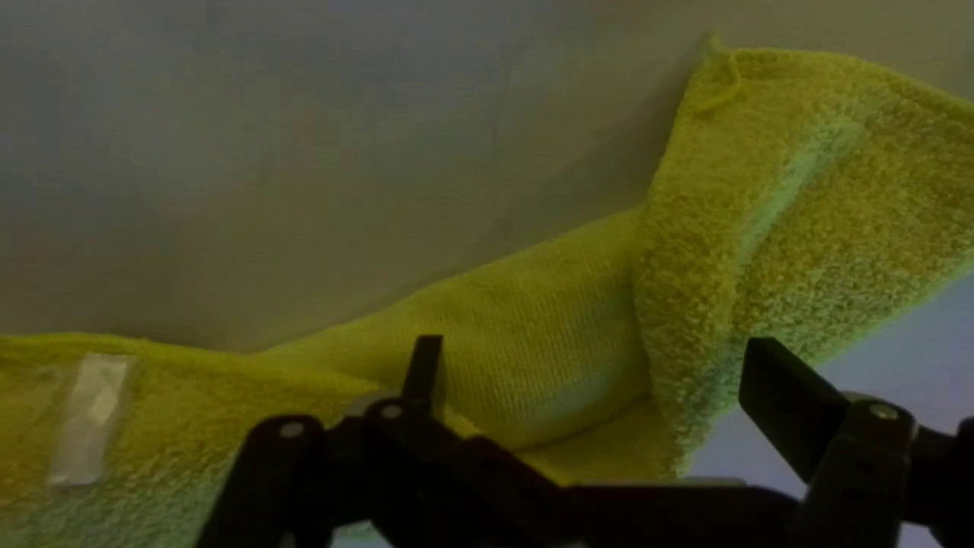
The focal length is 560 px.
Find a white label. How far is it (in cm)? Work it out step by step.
Location: (91, 418)
Edge pixels: (71, 486), (108, 354)
Size in pixels = √((108 - 71)² + (486 - 354)²) = 137 px
True size ≈ 3.7 cm
Distance = focal length × true size / size in pixels = 560 × 3.7 / 137 = 15.1 cm
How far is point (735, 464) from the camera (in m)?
0.226
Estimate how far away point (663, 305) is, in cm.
15.3
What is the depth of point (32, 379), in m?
0.163
